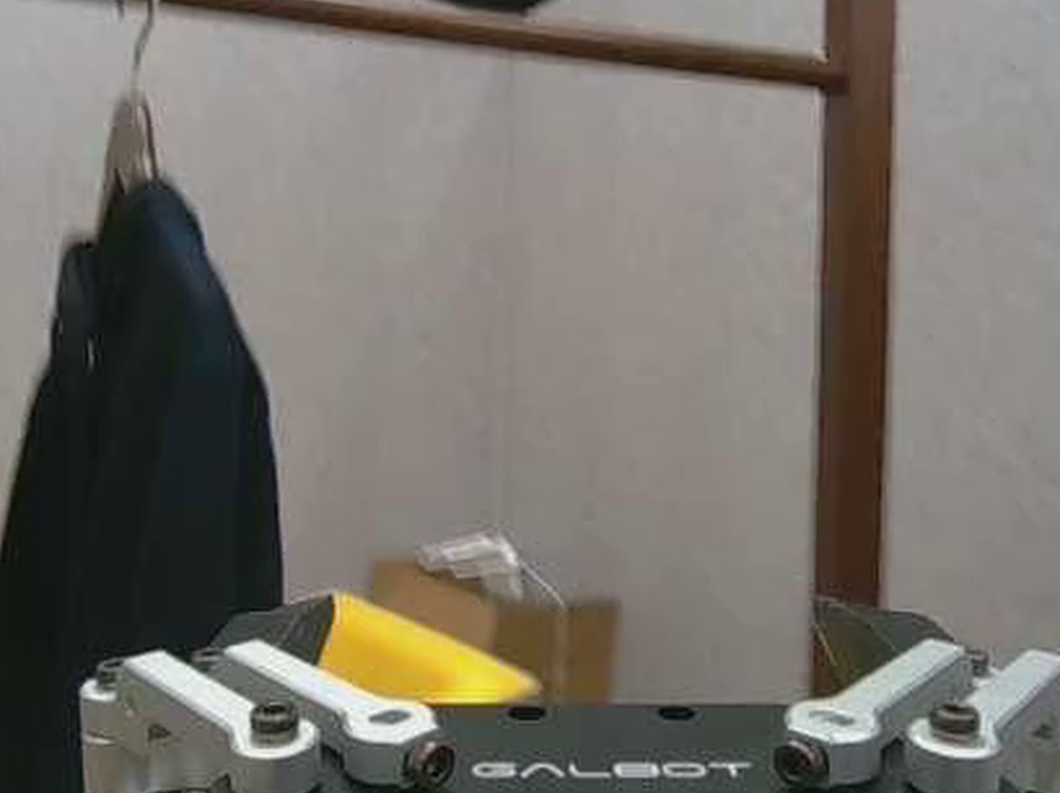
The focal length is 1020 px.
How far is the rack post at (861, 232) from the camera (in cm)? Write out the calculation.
Physical size: about 4.4 cm
Edge pixels: (824, 232), (888, 233)
Size in pixels = sqrt((888 - 824)^2 + (233 - 232)^2) = 64 px
Distance = focal length * physical size / size in pixels = 1020 * 4.4 / 64 = 70.1 cm
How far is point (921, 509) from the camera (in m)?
1.510
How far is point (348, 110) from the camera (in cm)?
229.4
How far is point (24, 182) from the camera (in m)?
2.115
